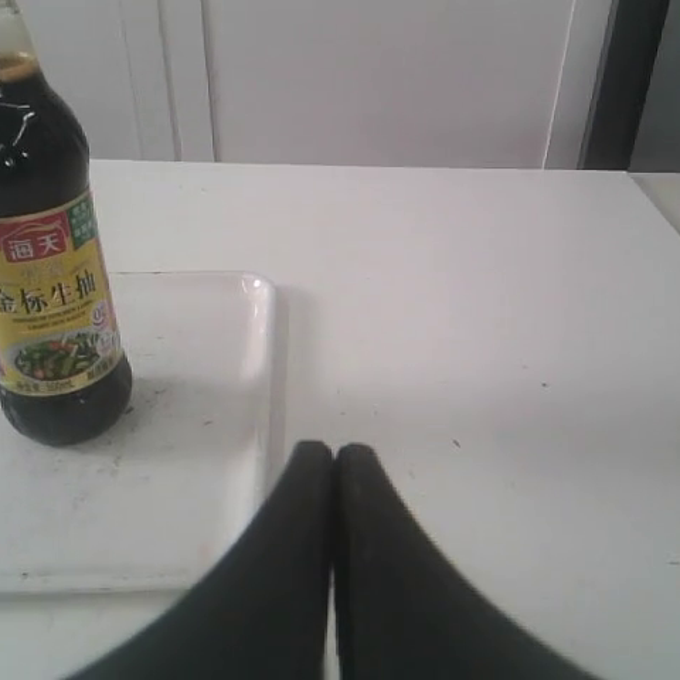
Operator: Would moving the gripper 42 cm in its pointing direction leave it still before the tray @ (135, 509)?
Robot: no
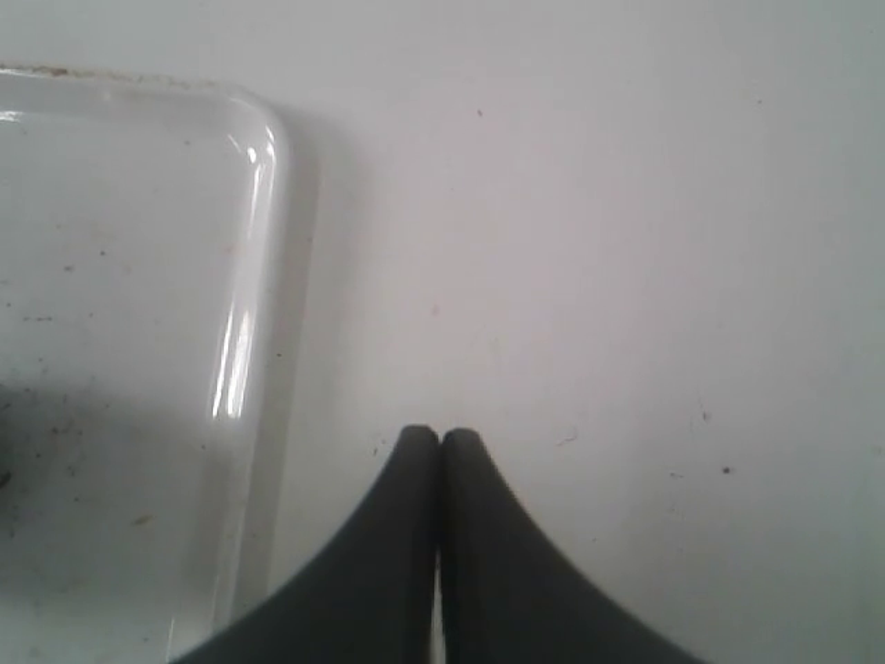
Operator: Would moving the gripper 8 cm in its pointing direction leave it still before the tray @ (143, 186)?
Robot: yes
